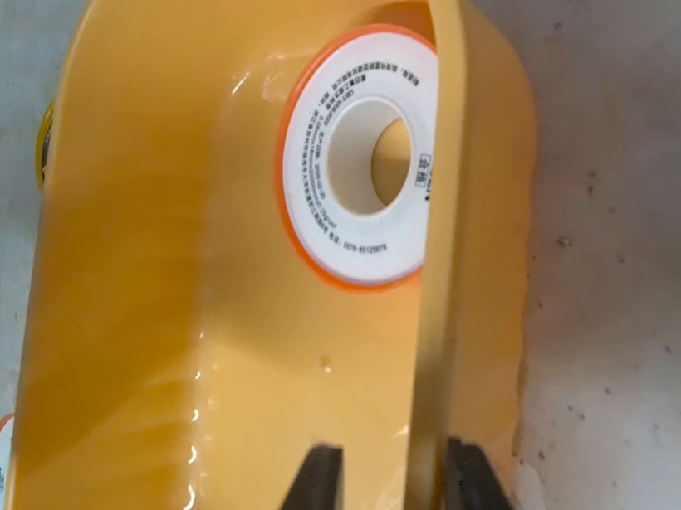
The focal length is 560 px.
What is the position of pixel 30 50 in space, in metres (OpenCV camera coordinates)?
(-0.215, -0.135, 0.385)

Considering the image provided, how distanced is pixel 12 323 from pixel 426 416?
365 mm

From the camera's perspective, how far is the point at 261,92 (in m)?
0.20

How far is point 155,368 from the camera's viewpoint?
0.723ft

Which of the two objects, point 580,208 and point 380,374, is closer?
point 580,208

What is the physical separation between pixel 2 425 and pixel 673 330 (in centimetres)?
34.5

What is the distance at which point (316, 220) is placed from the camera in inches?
6.32

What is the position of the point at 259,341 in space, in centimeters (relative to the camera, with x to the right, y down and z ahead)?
(-2.8, 2.7, 21.1)

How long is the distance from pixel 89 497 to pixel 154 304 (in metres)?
0.06

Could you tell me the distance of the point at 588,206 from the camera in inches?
5.61

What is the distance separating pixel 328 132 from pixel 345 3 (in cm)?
4.2

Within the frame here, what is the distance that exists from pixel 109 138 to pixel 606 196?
157 millimetres

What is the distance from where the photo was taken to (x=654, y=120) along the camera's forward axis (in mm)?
131

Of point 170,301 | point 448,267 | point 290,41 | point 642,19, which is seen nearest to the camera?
point 448,267

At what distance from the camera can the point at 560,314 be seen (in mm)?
149

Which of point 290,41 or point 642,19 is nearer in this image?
point 642,19

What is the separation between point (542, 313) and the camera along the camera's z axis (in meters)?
0.15

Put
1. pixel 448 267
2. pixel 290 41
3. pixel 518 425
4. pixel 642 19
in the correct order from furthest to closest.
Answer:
pixel 290 41, pixel 518 425, pixel 642 19, pixel 448 267

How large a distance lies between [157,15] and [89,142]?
0.151ft

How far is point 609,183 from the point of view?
0.455 feet

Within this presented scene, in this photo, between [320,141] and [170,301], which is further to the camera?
[170,301]

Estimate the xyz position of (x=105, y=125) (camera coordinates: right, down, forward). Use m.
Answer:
(-0.079, -0.042, 0.189)

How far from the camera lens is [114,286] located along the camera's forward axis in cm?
20.5
